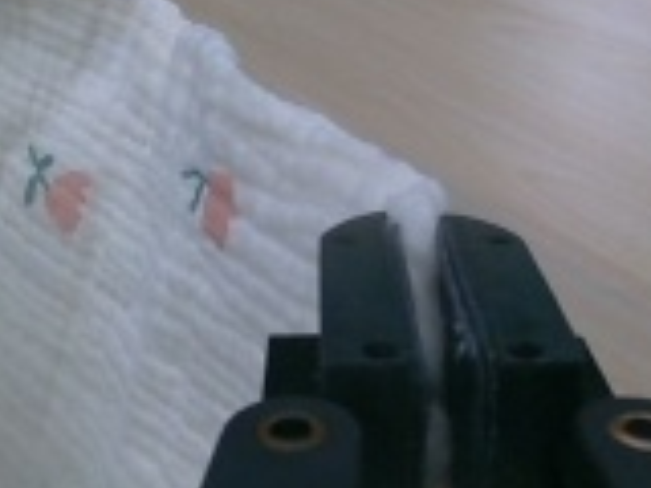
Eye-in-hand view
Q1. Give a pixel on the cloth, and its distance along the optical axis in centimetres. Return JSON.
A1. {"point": [26, 278], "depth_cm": 22.5}

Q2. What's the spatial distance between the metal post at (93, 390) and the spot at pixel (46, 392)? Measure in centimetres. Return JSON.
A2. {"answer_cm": null}

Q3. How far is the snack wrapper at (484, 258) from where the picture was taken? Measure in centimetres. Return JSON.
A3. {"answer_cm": null}

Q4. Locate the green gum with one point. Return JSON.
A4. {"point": null}

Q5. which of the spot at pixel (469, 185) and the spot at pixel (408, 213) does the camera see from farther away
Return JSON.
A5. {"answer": "spot at pixel (469, 185)"}

